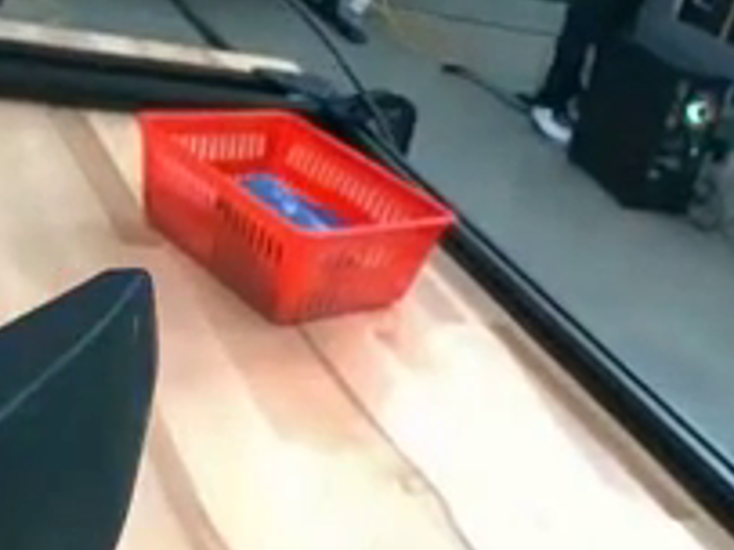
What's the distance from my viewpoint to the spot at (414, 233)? The spot at (414, 233) sits about 62.3 centimetres away.
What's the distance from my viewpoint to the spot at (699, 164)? The spot at (699, 164) sits about 377.8 centimetres away.
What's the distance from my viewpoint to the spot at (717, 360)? The spot at (717, 360) sits about 285.3 centimetres away.
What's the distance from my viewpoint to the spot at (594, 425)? The spot at (594, 425) sits about 58.4 centimetres away.
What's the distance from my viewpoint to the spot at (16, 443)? The spot at (16, 443) sits about 8.2 centimetres away.
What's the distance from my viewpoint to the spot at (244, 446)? The spot at (244, 446) sits about 49.4 centimetres away.
